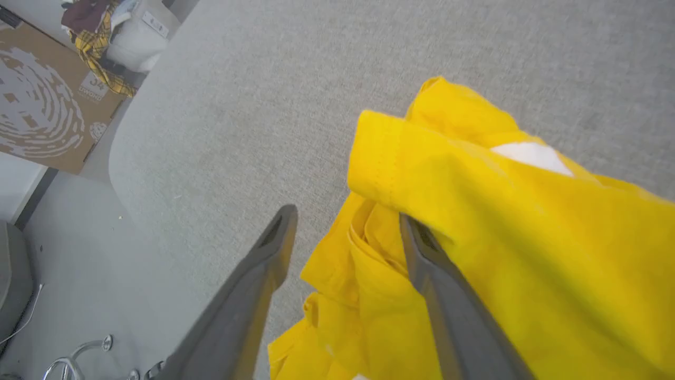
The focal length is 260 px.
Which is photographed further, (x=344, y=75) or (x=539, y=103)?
(x=344, y=75)

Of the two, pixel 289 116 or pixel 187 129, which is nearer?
pixel 289 116

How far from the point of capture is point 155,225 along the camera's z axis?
9.74 inches

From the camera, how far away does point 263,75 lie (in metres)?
0.215

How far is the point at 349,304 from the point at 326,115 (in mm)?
114

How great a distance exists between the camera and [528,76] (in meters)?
0.123

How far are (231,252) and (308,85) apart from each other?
0.132 metres

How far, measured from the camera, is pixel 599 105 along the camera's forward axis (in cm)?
10.7

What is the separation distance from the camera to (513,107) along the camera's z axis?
0.122m

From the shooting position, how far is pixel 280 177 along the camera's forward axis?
17.7 centimetres

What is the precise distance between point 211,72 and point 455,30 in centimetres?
22.6

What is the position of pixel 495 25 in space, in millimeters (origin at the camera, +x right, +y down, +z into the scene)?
(86, -90, 138)

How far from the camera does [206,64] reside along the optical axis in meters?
0.269

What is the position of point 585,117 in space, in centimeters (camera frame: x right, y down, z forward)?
(10.6, -3.1, 10.8)

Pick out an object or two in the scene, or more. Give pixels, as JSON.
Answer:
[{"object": "garment", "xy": [501, 211]}, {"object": "cardboard box", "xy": [41, 105]}]

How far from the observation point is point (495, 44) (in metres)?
0.135

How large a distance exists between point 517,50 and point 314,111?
0.388 ft

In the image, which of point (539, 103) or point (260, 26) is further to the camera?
point (260, 26)
